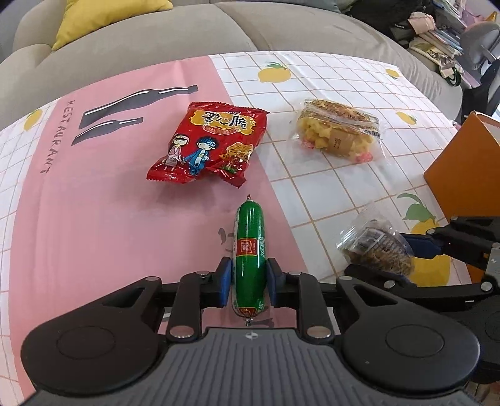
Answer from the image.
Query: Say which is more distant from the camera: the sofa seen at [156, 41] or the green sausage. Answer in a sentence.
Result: The sofa is further away.
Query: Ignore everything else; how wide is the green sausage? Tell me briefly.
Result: Approximately 2.0 cm.
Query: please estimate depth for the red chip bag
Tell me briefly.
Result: About 19.3 cm from the camera.
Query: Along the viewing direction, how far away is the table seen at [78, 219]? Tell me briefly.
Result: 17.2 cm, roughly.
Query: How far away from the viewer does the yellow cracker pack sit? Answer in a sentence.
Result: The camera is 20.5 cm from the yellow cracker pack.
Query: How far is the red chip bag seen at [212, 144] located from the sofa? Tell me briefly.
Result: Estimated: 40.0 cm.
